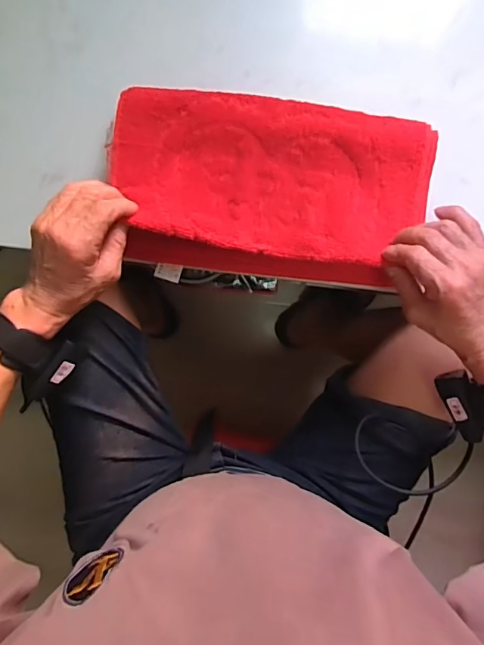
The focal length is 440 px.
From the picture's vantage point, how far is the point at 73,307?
0.414 m

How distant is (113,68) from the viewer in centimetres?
49.5

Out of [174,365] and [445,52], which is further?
[174,365]

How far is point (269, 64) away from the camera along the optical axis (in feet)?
1.611

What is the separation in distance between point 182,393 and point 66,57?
63.0cm

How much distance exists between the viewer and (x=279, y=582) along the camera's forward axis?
0.950ft

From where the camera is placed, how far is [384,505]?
1.760 feet

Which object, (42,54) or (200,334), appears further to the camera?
(200,334)

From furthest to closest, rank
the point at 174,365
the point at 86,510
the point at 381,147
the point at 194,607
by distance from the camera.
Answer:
the point at 174,365 > the point at 86,510 > the point at 381,147 > the point at 194,607

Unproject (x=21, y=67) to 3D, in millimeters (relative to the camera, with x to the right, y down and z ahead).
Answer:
(-245, -283, 489)

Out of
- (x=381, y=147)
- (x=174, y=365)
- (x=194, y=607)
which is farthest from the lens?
(x=174, y=365)

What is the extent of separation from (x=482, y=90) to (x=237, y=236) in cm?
31.7

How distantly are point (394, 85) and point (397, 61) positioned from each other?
0.089 ft

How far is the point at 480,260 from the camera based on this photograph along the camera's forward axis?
15.19 inches

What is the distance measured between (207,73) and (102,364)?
344 millimetres

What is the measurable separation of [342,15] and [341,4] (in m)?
0.013

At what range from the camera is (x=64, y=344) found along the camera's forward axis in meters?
0.439

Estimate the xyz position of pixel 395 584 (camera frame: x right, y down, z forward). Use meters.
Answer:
(0.111, 0.190, 0.319)

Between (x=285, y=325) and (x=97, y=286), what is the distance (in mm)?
546

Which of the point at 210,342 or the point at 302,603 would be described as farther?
the point at 210,342

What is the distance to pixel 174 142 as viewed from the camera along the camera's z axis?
0.468 m

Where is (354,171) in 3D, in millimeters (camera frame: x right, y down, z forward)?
(118, -159, 463)

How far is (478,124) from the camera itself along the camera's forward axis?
19.34 inches
